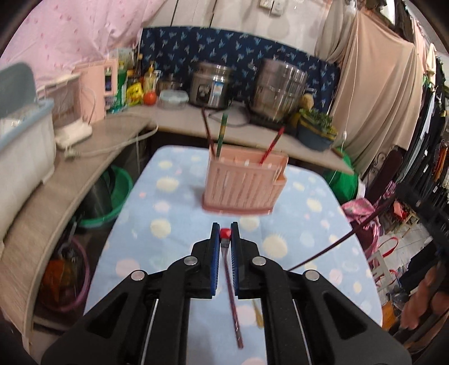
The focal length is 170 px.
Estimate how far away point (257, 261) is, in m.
0.07
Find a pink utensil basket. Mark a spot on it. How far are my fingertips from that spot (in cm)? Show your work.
Where the fingertips would meet: at (224, 227), depth ≈ 13.1 cm
Pink utensil basket: at (240, 185), depth ≈ 36.4 cm
Ahead = object depth - fingertip depth = 36.4 - 13.1 = 23.3 cm
Right of the fingertips ≈ 3.4 cm
Down from the fingertips ≈ -2.7 cm
Distance = √(ahead² + right² + down²) = √(23.3² + 3.4² + (-2.7)²) = 23.7 cm
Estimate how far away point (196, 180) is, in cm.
49.0
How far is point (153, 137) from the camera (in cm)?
77.3
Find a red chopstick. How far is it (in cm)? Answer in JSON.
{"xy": [281, 131], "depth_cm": 37.3}
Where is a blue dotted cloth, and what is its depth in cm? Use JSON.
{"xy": [159, 223], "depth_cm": 35.1}
